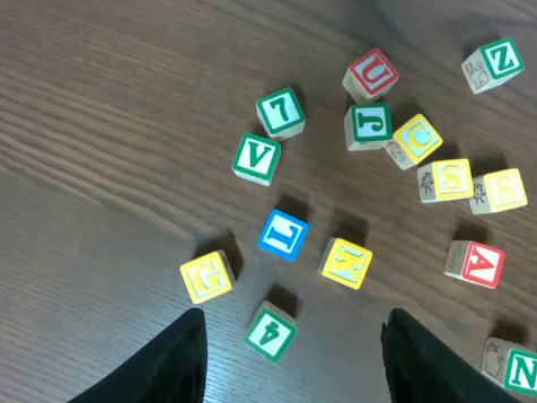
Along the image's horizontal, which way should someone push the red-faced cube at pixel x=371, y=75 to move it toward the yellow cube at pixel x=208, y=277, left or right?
left
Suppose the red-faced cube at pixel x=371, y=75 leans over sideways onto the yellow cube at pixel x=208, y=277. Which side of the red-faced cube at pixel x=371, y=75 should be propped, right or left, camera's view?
left
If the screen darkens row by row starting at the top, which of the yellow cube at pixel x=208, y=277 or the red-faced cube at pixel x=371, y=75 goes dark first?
the red-faced cube
